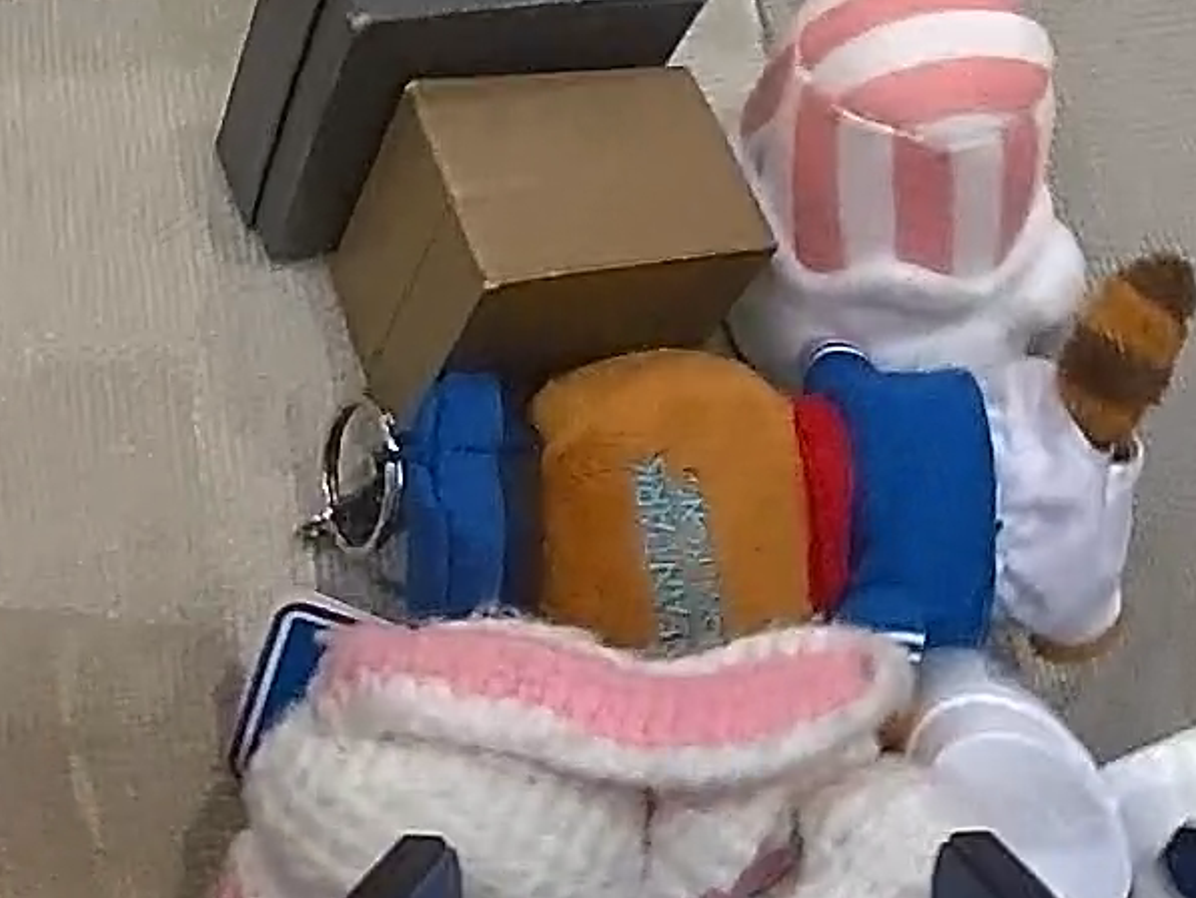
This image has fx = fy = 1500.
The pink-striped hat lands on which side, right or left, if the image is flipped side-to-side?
left
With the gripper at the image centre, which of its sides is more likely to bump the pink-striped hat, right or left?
right
